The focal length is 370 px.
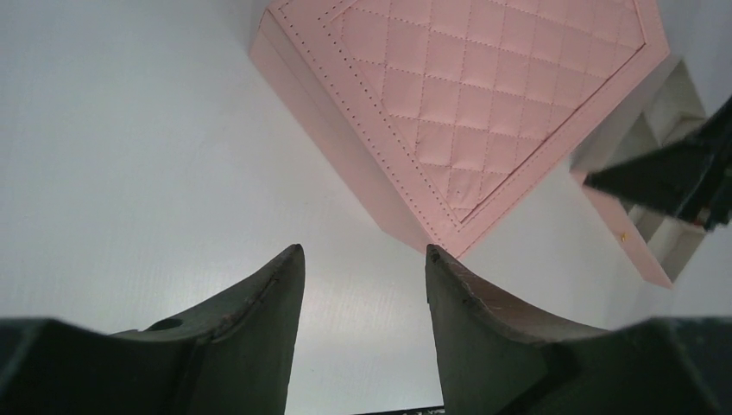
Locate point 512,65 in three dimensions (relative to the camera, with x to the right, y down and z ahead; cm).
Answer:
(8.5, -8.4, 21.6)

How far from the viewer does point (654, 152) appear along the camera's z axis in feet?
1.00

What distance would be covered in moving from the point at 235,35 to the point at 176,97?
5.8 centimetres

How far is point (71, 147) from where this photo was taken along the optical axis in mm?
228

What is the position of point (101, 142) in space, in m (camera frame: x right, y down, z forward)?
(-0.170, -0.042, 0.234)

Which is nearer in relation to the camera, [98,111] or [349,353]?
[98,111]

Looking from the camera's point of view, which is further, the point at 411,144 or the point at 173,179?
the point at 173,179

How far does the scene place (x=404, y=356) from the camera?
35.4 centimetres

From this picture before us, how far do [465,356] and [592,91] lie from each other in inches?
9.08

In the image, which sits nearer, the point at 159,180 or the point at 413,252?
the point at 159,180

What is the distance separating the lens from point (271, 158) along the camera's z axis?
0.28 meters

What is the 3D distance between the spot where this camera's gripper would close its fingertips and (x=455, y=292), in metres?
0.06

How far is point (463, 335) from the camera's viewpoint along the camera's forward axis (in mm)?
88

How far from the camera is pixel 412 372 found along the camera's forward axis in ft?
1.18

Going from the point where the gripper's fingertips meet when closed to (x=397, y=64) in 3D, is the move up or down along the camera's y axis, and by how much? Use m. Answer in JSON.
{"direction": "up", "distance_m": 0.092}

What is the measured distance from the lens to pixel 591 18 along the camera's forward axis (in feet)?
0.76

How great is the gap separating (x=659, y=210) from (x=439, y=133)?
0.22 meters

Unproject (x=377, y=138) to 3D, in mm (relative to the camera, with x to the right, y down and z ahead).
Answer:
(5, -36, 193)

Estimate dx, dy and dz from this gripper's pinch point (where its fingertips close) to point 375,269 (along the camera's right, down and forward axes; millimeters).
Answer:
(9, 35, 176)

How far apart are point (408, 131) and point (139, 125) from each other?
0.18 metres

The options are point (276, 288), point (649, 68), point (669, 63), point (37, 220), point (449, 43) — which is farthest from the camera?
point (669, 63)

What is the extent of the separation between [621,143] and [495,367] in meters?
0.44

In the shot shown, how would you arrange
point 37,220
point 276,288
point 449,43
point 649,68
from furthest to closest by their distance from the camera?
point 649,68 → point 37,220 → point 449,43 → point 276,288

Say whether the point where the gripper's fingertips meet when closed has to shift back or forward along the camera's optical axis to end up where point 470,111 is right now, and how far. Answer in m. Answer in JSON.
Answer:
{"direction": "forward", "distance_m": 0.061}

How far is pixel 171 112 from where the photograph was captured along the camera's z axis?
24.6 centimetres

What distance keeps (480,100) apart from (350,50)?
8.1cm

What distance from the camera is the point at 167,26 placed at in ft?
0.78
